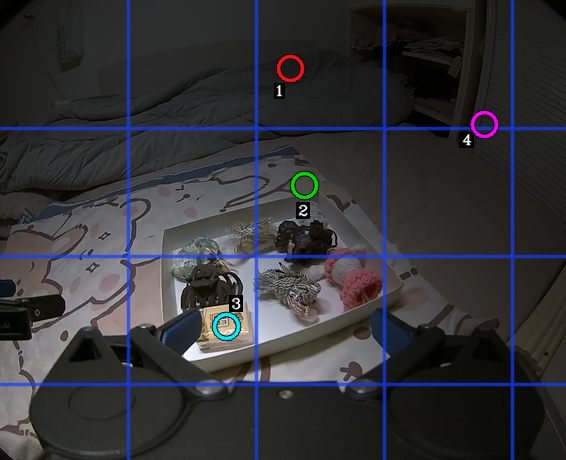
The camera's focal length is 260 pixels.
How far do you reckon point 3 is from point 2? The segment joining point 3 and point 2 has a length of 393 mm.
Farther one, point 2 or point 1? Comparing point 2 with point 1, the object at greater depth is point 1.
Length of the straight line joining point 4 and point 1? The real-world distance between point 4 and point 1 is approximately 877 mm.
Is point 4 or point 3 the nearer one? In this photo, of point 4 and point 3, the one closer to the camera is point 3.
